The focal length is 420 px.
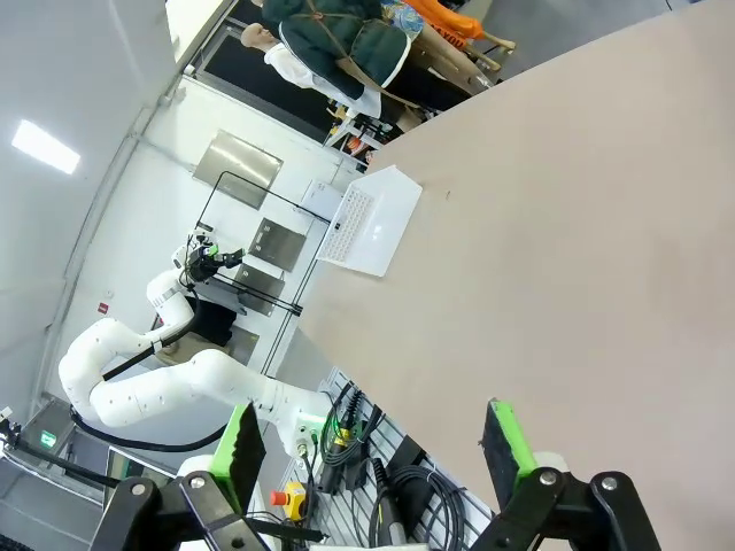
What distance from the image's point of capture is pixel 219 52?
3.88 m

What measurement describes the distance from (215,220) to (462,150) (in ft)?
12.54

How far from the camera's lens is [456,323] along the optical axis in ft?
1.69

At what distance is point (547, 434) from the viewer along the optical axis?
0.32 meters

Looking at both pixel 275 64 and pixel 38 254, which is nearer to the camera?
pixel 275 64

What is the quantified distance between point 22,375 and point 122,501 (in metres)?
4.52

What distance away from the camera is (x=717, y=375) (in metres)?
0.21

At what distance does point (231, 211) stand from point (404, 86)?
266.4 cm

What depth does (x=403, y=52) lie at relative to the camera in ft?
6.17

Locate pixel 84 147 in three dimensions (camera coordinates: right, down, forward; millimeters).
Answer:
(-2391, -1197, 2791)

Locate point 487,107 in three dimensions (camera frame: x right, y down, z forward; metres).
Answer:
(0.216, -0.330, 0.685)

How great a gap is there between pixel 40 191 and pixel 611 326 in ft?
11.50

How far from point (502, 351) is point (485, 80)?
2.42 meters

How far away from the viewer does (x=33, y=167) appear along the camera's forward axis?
7.172ft

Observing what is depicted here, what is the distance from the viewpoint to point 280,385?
1.02 meters

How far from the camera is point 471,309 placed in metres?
0.50

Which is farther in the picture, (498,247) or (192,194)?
(192,194)

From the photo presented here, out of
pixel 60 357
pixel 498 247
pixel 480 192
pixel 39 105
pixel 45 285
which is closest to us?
pixel 498 247

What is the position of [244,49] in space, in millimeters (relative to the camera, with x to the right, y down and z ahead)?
(-1384, -2668, 3968)

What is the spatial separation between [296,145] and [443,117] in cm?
376.1

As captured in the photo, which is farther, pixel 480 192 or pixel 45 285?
pixel 45 285

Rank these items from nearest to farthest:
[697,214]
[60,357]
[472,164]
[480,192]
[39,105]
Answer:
[697,214]
[480,192]
[472,164]
[39,105]
[60,357]

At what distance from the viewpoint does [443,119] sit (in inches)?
33.32
